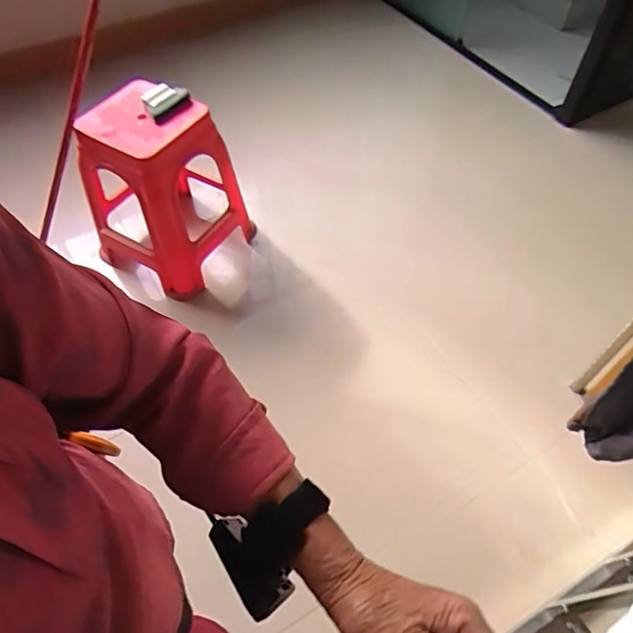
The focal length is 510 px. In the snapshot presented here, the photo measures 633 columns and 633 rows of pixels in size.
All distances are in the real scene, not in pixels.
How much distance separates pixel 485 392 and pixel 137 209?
116.2cm

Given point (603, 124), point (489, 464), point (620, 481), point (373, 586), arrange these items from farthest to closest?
1. point (603, 124)
2. point (489, 464)
3. point (620, 481)
4. point (373, 586)

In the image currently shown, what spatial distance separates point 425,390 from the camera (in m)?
1.340

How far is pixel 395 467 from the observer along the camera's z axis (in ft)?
4.380

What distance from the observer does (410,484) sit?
1.308 meters

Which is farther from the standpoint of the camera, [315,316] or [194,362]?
[315,316]

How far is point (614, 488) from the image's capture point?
114.3 centimetres

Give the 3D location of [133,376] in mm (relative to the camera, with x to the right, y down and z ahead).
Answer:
(-116, 38, 327)

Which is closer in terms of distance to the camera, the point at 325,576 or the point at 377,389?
the point at 325,576

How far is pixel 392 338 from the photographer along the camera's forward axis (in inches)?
53.97

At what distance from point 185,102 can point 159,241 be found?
0.348 metres

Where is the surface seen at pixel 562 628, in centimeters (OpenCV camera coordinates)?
(47.5, 60.3, 99.5)

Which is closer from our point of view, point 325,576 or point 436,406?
point 325,576

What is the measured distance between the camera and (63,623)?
0.250 meters

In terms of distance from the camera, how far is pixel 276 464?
0.345 meters

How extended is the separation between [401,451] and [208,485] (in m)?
1.053

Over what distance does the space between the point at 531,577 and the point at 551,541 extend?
0.092 m

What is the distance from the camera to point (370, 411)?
4.504 ft

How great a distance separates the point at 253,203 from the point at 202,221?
2.187ft

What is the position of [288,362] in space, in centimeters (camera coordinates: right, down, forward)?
(-8.0, 13.1, 144.9)

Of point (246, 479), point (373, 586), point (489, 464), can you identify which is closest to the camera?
point (373, 586)

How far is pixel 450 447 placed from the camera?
1.304 metres

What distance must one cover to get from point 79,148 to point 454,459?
1233mm
